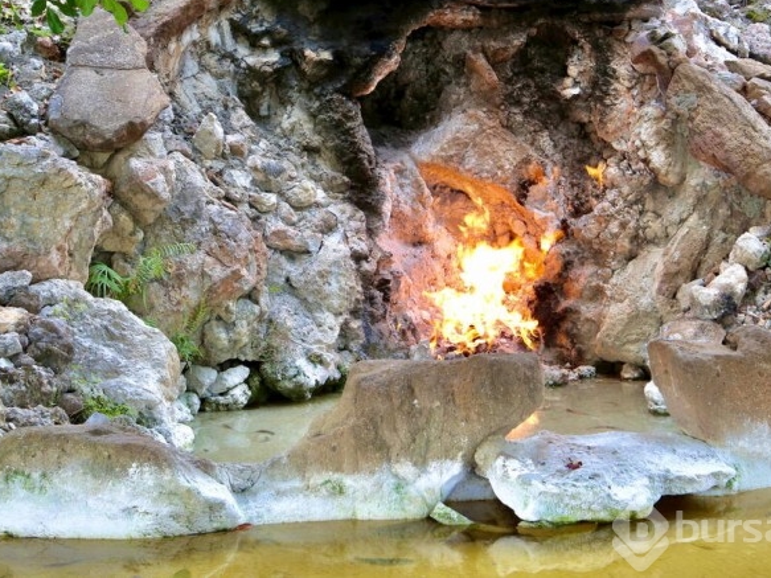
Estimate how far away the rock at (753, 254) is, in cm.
607.8
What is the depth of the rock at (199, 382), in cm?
524.6
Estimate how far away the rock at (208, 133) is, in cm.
565.6
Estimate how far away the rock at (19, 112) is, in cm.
473.0
